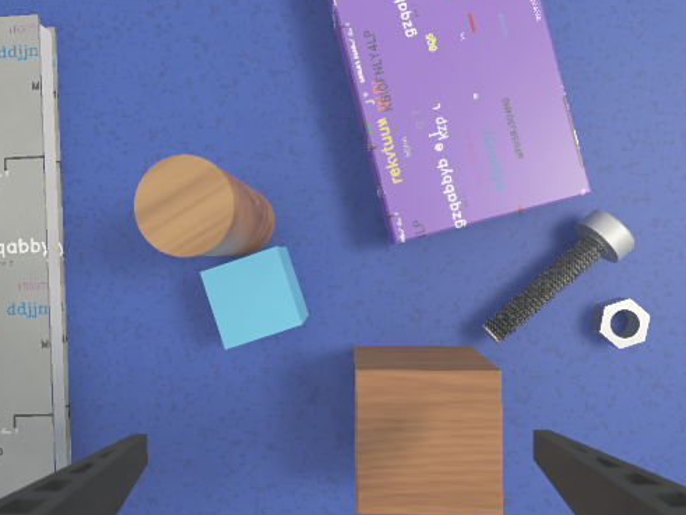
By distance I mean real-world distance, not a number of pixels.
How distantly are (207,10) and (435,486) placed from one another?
0.192m

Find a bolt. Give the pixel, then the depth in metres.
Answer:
[593, 245], 0.196 metres

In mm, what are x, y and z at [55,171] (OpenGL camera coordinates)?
(-116, 34, -210)

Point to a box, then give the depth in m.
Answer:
[449, 67], 0.185 m

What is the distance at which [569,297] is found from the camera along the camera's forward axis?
21.0 centimetres

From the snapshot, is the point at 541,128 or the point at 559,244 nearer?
the point at 541,128

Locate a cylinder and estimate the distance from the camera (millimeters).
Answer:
(200, 210), 138 millimeters

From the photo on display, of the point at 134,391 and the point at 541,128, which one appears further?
the point at 134,391

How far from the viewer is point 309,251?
0.211 meters

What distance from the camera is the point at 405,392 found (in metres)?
0.166

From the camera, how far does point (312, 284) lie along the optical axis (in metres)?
0.211

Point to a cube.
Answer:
(428, 431)

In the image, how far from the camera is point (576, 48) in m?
0.208

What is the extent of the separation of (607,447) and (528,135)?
0.400 ft

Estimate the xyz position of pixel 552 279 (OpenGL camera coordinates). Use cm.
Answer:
(7.5, -0.8, -19.6)

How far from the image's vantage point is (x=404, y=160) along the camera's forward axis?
0.607ft

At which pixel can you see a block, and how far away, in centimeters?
[254,297], 18.3 centimeters

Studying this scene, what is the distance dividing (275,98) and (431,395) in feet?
0.412

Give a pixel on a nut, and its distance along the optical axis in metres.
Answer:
(633, 325), 0.205 metres

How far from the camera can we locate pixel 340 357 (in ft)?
0.693

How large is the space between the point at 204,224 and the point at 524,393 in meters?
0.141

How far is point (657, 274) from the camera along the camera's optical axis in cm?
20.9
